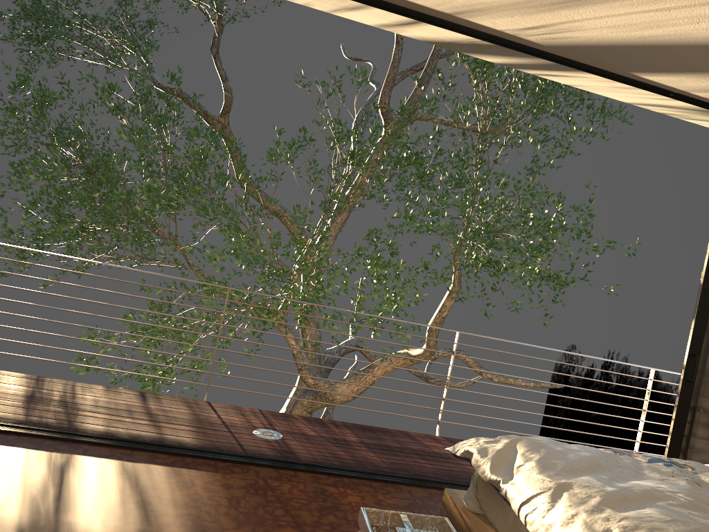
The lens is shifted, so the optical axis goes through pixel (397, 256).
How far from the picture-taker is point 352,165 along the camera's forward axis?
22.9ft

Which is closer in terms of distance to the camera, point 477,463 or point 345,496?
point 477,463

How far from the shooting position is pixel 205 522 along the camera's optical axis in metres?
2.44

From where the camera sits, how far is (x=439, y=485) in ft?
11.1

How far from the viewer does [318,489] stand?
3.00 meters

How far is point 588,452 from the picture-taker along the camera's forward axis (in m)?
2.40

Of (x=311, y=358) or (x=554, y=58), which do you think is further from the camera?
(x=311, y=358)

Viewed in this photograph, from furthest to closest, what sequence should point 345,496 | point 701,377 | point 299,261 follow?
point 299,261, point 701,377, point 345,496

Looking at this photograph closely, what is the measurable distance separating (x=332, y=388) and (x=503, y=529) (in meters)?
9.10

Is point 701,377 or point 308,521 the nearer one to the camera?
point 308,521

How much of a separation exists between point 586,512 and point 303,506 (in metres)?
1.42

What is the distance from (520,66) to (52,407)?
11.4 ft

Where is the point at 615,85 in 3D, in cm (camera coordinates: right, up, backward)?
(137, 107, -384)

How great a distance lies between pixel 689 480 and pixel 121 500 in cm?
221

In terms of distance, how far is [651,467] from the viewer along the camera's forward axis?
2396 mm

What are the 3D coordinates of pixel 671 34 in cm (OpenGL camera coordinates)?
(115, 93, -256)

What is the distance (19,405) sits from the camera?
325 centimetres

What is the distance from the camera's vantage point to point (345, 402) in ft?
37.2

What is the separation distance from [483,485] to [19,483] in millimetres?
1841

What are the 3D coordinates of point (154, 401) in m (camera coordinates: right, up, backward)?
(-1.51, -0.90, -3.81)

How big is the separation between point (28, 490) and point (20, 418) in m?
0.82

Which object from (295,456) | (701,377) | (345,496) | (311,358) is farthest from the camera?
(311,358)

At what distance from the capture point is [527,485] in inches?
82.6
